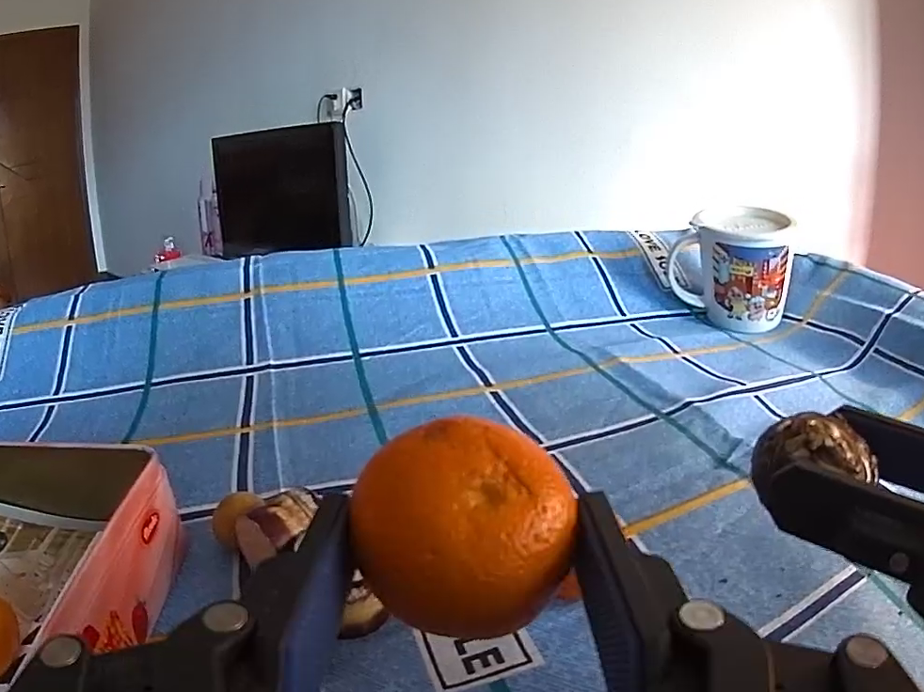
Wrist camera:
Operator: How wide does the large orange measure in millimetres? No need to be exact.
Robot: Roughly 42 mm
Operator: i need the depth for the large orange
(Unit: millimetres) No need to be exact.
Robot: Roughly 96 mm
Operator: I'd like the distance from the camera to the checked cloth. (Unit: millimetres) No need to be exact.
Robot: Roughly 442 mm
